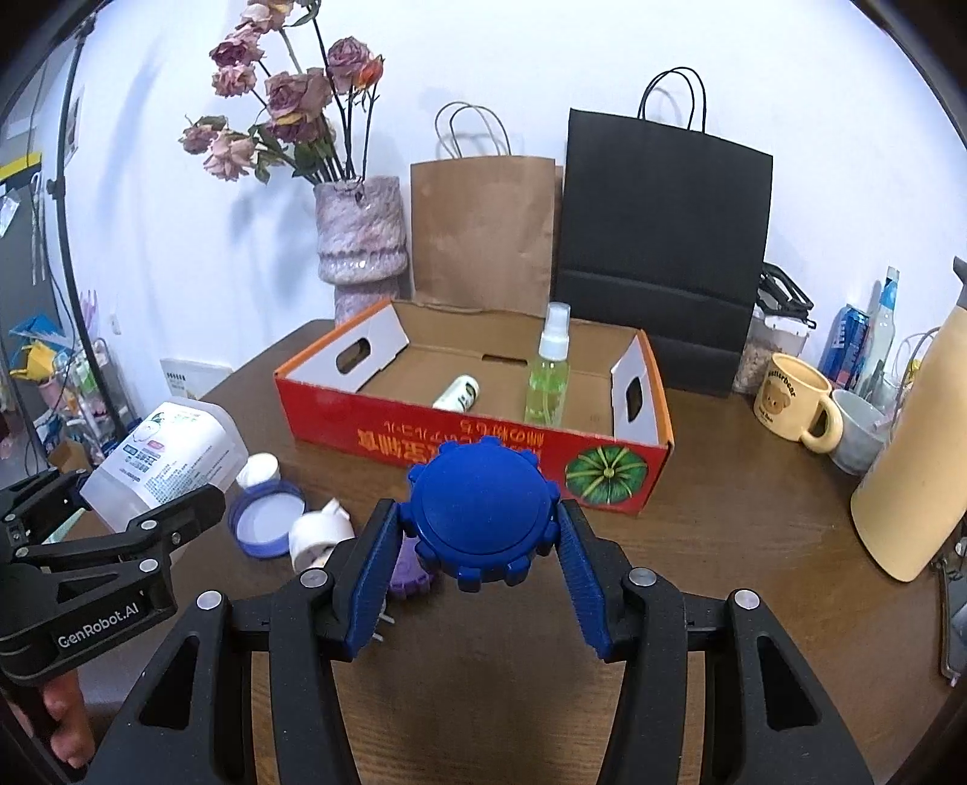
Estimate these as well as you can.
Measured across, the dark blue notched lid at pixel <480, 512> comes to 4.7 cm.
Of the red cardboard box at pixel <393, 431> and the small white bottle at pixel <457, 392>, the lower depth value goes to the red cardboard box.
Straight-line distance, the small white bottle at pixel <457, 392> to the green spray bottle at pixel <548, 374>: 10.1 cm.
